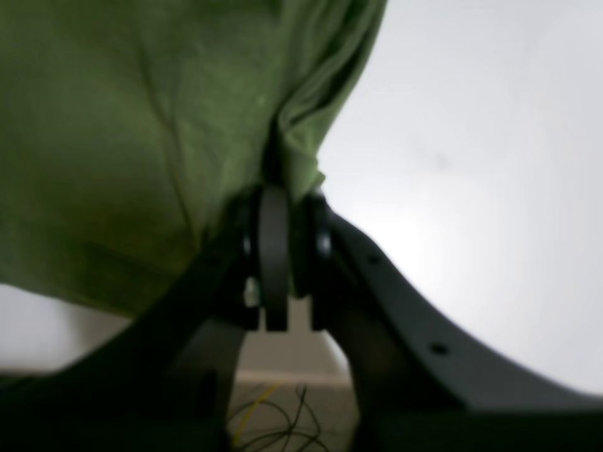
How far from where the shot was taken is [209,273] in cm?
7.9

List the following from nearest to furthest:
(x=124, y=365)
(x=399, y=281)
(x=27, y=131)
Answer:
(x=124, y=365) → (x=399, y=281) → (x=27, y=131)

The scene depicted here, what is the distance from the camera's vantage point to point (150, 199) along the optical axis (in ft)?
0.440

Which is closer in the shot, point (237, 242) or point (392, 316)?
point (392, 316)

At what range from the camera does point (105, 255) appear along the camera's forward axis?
0.136m

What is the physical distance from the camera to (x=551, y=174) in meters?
0.155

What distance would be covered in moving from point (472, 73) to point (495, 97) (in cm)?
1.5

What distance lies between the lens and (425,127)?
0.150 metres

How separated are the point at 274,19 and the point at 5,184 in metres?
0.123

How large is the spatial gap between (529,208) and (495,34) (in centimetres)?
7.8

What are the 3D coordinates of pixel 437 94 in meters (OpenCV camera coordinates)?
(0.059, -0.057, 0.151)

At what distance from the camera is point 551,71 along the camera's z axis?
153 millimetres

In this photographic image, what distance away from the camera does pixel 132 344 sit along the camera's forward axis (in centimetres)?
5.9

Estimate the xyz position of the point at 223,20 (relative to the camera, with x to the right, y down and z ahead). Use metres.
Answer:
(-0.031, -0.082, 0.136)

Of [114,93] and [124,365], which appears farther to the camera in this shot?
[114,93]

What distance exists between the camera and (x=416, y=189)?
15.0 cm

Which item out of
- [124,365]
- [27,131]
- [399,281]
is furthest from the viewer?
[27,131]

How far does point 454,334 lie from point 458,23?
5.76 inches

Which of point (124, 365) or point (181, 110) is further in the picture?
point (181, 110)

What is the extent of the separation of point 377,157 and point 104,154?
110 mm

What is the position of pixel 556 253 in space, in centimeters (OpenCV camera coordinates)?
(11.5, 1.2, 15.6)

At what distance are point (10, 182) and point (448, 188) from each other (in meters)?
0.178

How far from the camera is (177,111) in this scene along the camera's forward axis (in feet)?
0.453
